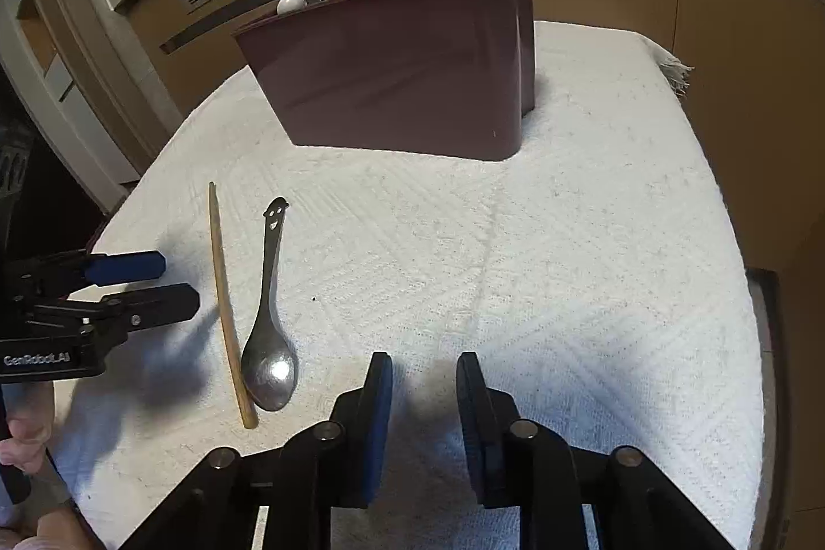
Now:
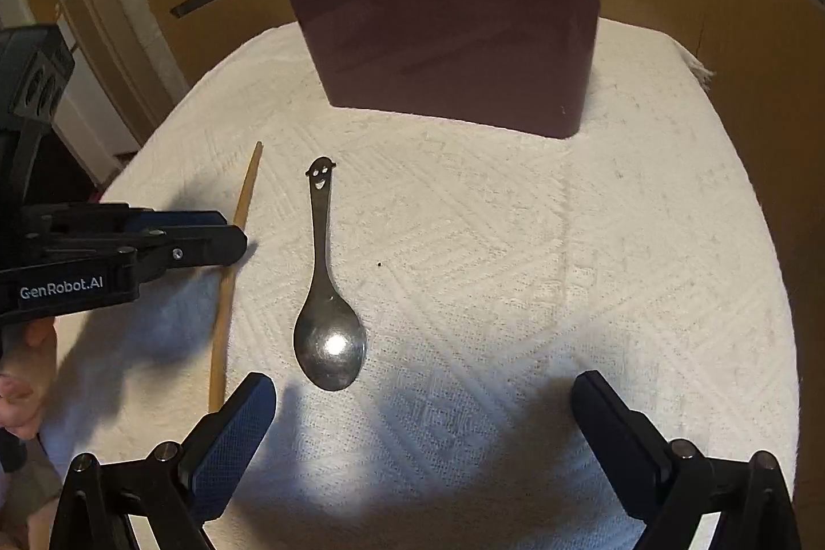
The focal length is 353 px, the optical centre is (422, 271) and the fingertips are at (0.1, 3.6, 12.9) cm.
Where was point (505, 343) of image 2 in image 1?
[414, 372]
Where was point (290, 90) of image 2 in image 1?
[260, 129]
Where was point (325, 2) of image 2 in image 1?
[272, 51]
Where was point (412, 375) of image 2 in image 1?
[332, 399]
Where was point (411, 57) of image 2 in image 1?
[350, 96]
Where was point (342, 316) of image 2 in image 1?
[279, 347]
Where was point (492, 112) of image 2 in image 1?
[431, 141]
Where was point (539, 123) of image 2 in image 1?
[475, 148]
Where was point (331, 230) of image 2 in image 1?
[279, 268]
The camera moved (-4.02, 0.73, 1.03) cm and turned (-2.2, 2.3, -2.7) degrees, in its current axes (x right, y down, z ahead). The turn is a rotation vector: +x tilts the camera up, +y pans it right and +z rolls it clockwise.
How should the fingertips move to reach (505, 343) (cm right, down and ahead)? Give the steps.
Same point in image 1: (414, 372)
Lens distortion: small
Corrected for the turn = (414, 372) rotated by (2.2, -2.3, 2.7) degrees = (396, 357)
Parallax in x = 396 - 505 = -109 px
Pixels from centre = 396 - 422 = -26 px
Depth = (focal length * move right - pixels from centre * move ahead) / parallax = (353 * (-4.02) - (-26) * 1.03) / (-109) = (-1419.06 - (-26.78)) / (-109) = -1392.28 / (-109) = 12.8 cm
Right of the camera = (x - centre x) * depth / focal length = (505 - 422) * 12.8 / 353 = 3.0 cm
Down from the camera = (y - centre y) * depth / focal length = (343 - 271) * 12.8 / 353 = 2.6 cm
From the fingertips = (right, down, depth) - fingertips = (3.0, 2.6, 12.8) - (0.1, 3.6, 12.9) = (2.9, -1.0, -0.1) cm
Between the fingers? maybe
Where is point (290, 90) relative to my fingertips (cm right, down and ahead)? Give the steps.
Same point in image 1: (260, 129)
Lens distortion: too large to triangulate
Depth ≈ 26.3 cm
Right of the camera ≈ -11.5 cm
Down from the camera ≈ -15.9 cm
From the fingertips = (right, down, depth) - fingertips = (-11.5, -15.9, 26.3) - (0.1, 3.6, 12.9) = (-11.6, -19.5, 13.4) cm
Between the fingers? no
